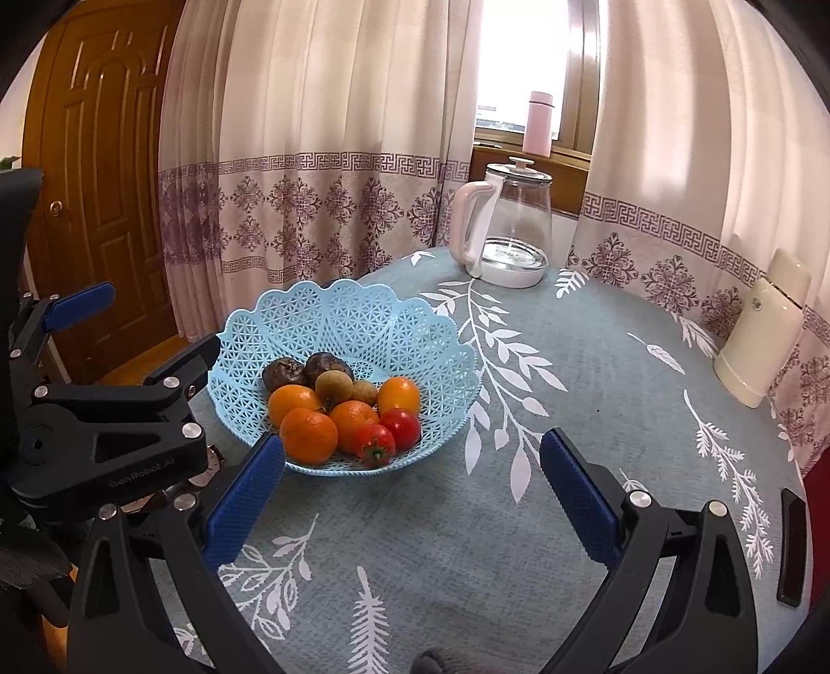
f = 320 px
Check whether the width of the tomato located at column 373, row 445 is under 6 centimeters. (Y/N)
Y.
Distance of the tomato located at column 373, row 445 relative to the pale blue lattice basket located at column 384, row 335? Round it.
16 centimeters.
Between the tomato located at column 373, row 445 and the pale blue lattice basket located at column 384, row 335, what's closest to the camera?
The tomato.
